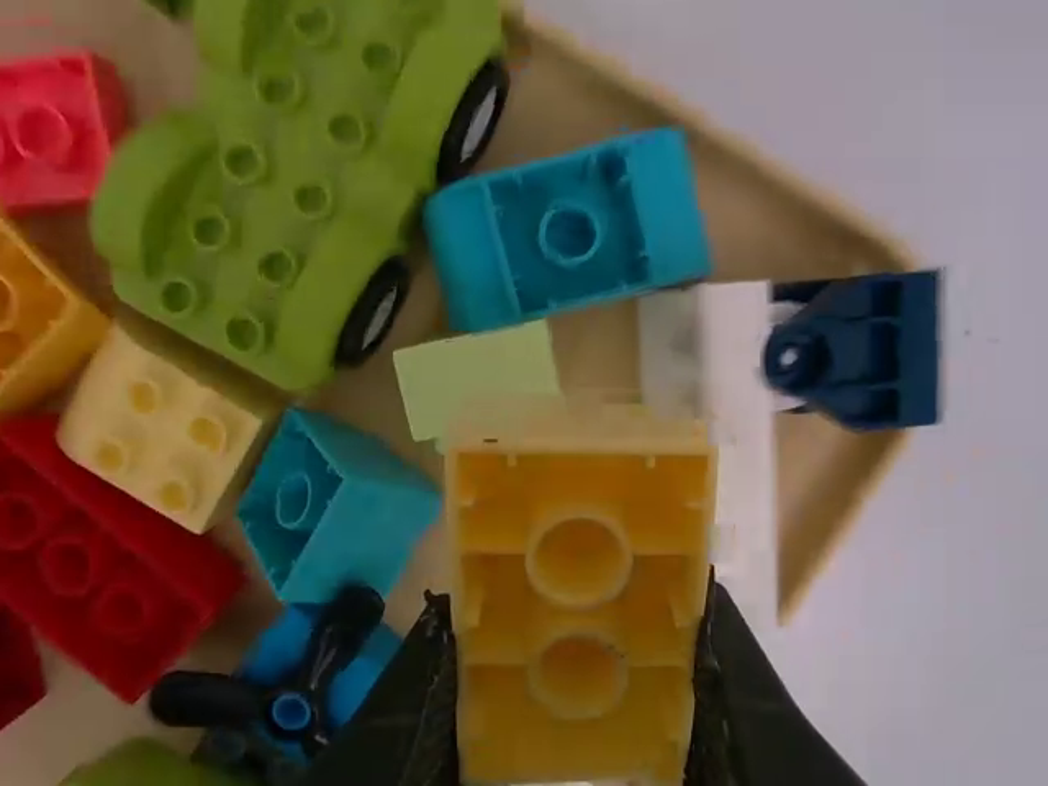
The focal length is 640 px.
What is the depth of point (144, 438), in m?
0.148
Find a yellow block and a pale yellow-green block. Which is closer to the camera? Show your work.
Yellow block: at (580, 506), depth: about 7.3 cm
Pale yellow-green block: at (446, 375), depth: about 13.5 cm
Depths: 7.3 < 13.5
Closer to the camera: yellow block
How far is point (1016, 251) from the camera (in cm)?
16.2
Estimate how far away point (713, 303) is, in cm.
12.3
